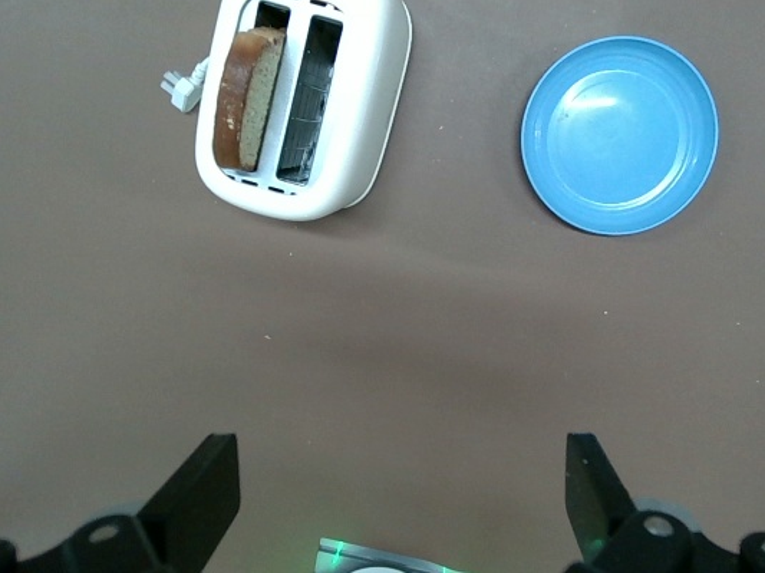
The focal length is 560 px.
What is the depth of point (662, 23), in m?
0.560
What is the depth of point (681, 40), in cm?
56.2
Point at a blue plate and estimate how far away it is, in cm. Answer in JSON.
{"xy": [622, 124], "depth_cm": 57.0}
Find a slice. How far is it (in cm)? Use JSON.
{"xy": [251, 66], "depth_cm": 38.0}
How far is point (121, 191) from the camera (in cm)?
60.7
